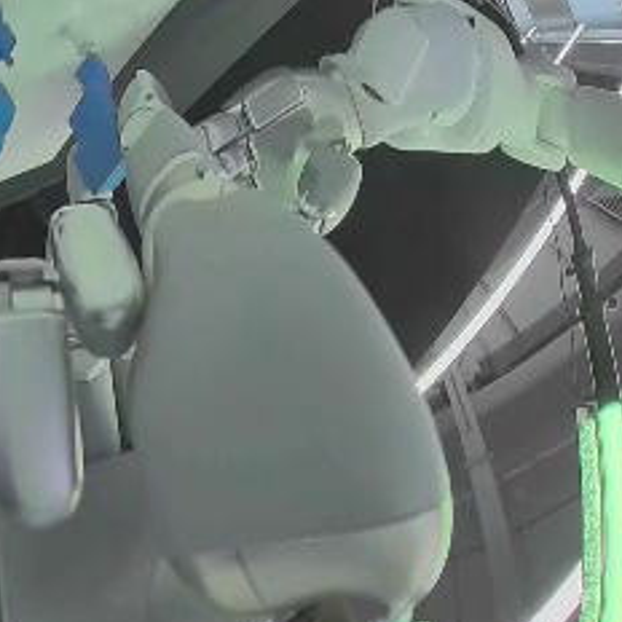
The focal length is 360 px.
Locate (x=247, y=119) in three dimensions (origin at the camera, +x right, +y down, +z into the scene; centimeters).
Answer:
(-4.0, -10.7, 23.6)

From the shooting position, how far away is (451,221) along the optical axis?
4.327 feet

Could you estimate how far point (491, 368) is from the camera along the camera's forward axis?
127.64 inches

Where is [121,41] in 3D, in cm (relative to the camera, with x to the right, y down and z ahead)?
(-12.5, -15.2, 19.8)

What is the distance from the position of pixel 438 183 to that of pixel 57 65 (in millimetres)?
1272

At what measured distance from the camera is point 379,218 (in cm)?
120.7

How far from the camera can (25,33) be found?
10.9 cm

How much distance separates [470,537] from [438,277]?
1984 mm

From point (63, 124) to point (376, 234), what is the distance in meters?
1.08

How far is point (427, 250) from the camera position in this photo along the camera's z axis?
1.31m

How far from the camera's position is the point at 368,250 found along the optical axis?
48.28 inches

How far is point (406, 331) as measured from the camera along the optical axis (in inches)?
54.37

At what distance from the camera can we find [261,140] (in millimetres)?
240

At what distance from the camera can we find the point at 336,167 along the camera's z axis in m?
0.24

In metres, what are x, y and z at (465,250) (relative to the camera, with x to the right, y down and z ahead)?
(0.601, -0.162, 1.383)
